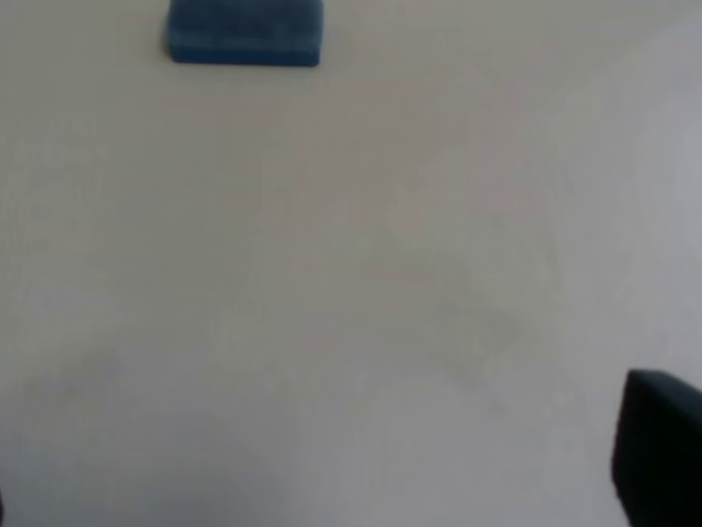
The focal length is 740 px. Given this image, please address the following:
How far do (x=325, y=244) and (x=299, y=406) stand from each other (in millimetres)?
109

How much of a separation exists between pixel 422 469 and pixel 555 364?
10.0cm

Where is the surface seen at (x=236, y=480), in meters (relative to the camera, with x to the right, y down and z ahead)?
(-0.058, 0.109, 0.373)

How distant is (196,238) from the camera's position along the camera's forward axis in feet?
1.505

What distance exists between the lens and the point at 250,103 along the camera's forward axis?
0.529 metres

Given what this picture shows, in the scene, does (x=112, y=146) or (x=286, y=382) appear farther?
(x=112, y=146)

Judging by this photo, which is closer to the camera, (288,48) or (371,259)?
(371,259)

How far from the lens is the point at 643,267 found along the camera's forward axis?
18.08 inches

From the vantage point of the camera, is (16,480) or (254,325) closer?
(16,480)

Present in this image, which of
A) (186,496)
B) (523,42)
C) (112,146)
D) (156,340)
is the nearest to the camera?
(186,496)

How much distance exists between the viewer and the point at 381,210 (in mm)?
477

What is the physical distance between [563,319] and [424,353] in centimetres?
8.7

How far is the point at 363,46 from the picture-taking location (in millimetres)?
569

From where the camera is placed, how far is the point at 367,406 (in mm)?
399

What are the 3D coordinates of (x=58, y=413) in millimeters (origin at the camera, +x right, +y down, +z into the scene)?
(-152, 78, 390)

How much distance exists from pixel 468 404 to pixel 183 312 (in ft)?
0.556

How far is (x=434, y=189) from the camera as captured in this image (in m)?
0.490

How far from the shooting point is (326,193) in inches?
19.06

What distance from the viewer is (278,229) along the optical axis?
0.465 m

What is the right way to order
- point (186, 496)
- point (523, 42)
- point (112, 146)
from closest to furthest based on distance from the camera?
point (186, 496) < point (112, 146) < point (523, 42)

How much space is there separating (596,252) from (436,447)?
6.66 inches

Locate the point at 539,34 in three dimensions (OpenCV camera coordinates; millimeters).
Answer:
(148, -179, 586)

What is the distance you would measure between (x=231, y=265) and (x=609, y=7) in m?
0.386
